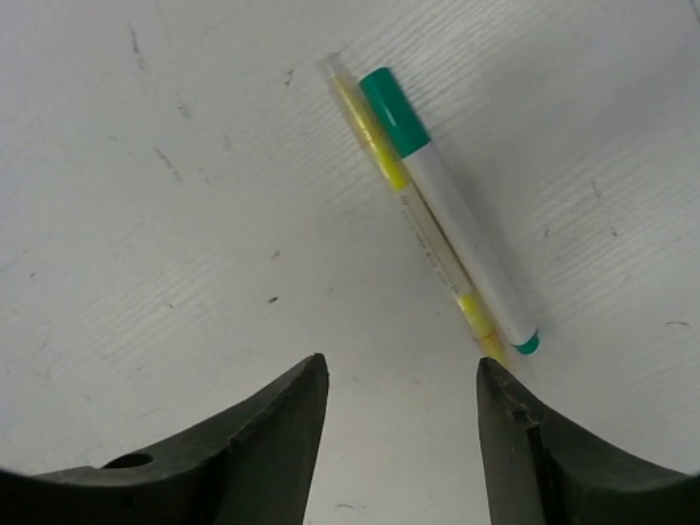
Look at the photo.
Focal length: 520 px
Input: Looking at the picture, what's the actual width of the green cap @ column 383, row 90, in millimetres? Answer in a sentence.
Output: For the green cap @ column 383, row 90, the width is 12mm.
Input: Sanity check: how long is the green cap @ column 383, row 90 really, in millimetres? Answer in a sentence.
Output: The actual length of the green cap @ column 383, row 90 is close to 30mm.
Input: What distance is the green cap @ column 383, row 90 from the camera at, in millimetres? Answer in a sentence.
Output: The depth of the green cap @ column 383, row 90 is 182mm.
